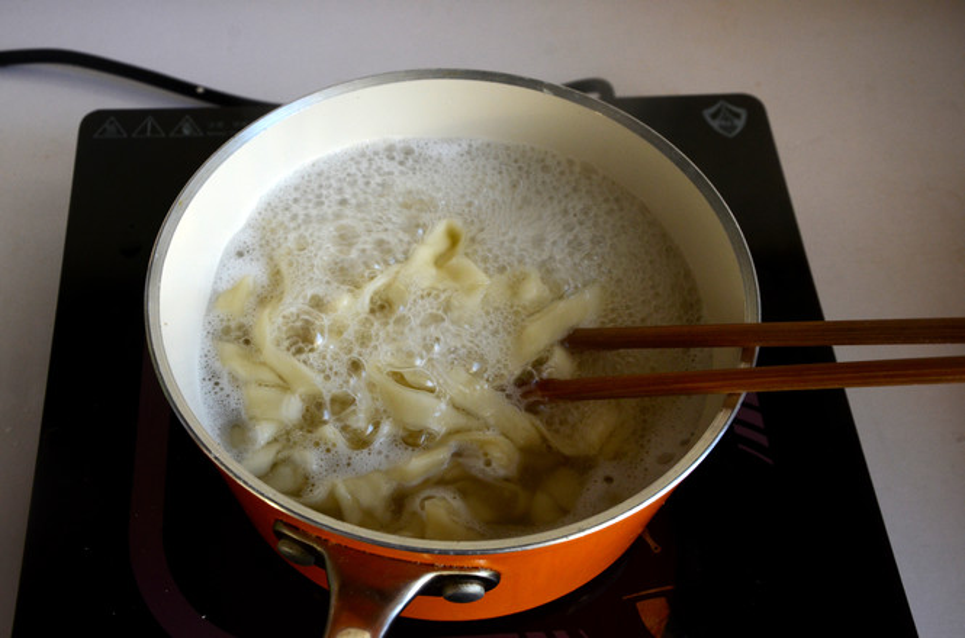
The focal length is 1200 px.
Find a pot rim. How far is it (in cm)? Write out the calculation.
Position in the image: (418, 543)
Opposite edges: (148, 316), (753, 321)
Size in the image = sqrt((753 - 148)^2 + (321 - 316)^2) = 605 px
Actual size ≈ 18.5 cm
Distance = focal length * actual size / size in the image = 1200 * 18.5 / 605 = 36.7 cm
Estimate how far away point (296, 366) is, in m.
0.441
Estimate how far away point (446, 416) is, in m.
0.439
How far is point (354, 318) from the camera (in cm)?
46.1
